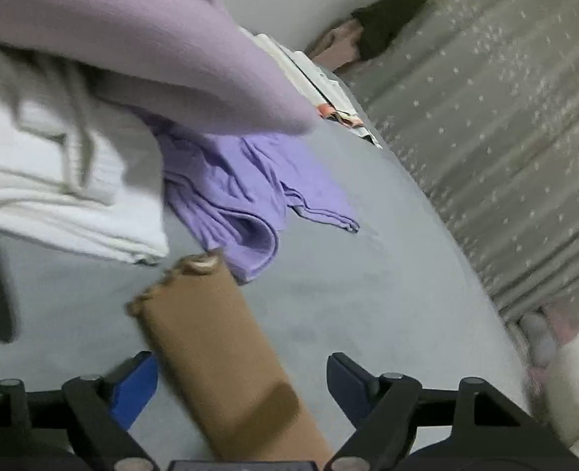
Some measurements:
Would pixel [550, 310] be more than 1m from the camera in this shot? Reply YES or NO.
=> YES
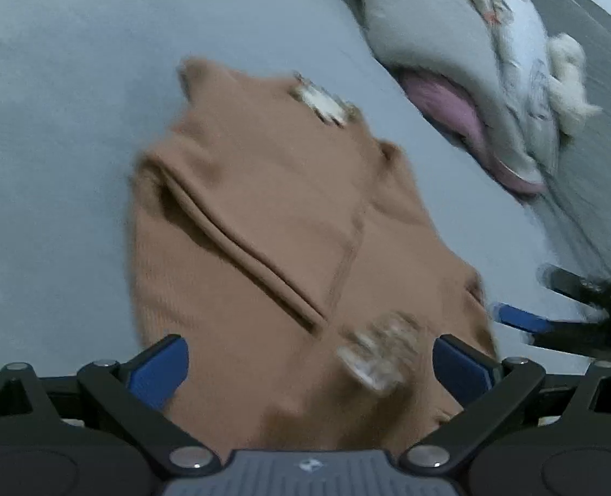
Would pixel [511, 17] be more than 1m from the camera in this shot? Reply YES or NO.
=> NO
